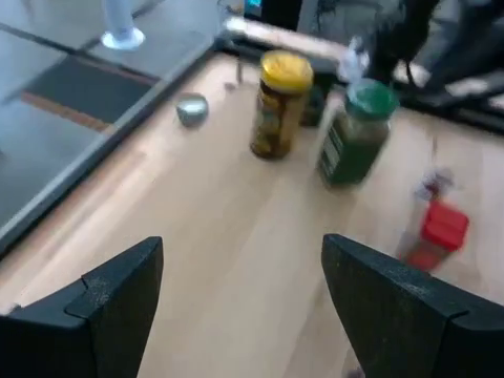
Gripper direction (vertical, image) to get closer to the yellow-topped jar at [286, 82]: up.
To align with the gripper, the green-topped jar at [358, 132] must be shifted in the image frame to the left.
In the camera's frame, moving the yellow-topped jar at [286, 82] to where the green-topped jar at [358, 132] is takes 67 mm to the right, 46 mm down and 0 mm forward.
